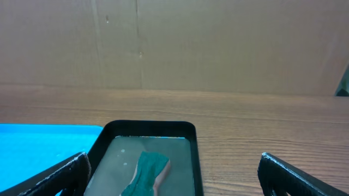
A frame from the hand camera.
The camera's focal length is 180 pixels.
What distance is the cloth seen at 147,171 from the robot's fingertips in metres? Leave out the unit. 0.201
